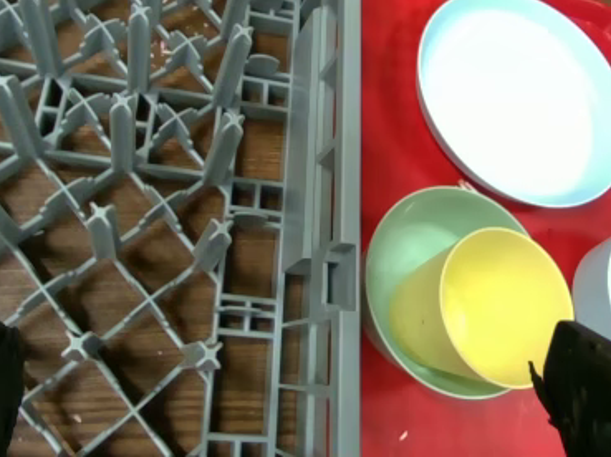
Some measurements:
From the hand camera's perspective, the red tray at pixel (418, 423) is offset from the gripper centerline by 20.7 cm down.
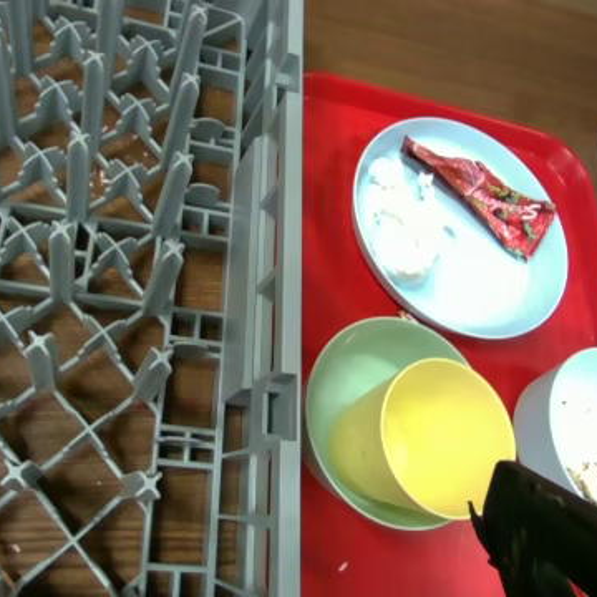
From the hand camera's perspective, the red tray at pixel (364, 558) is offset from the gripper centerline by 20.4 cm down.
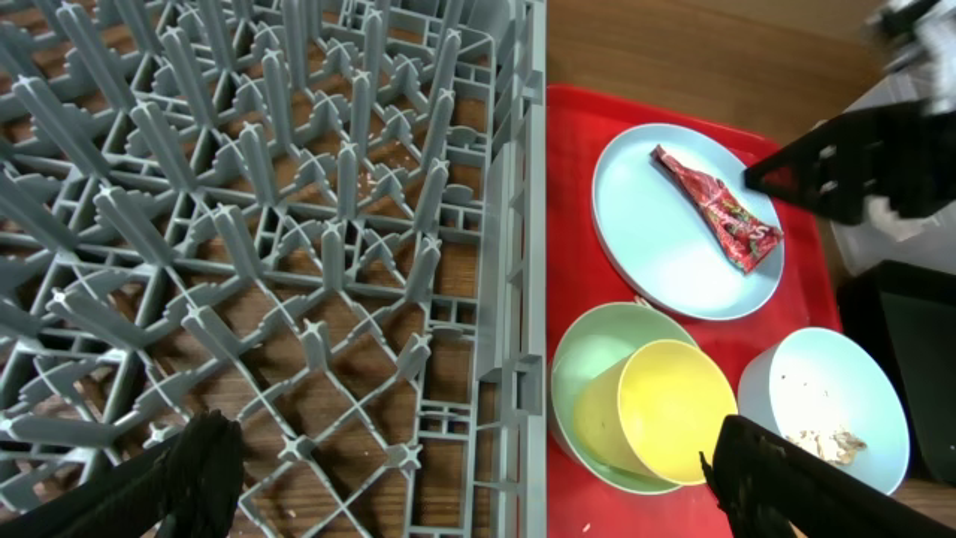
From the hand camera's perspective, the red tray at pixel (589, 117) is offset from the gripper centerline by 0.2 cm up.
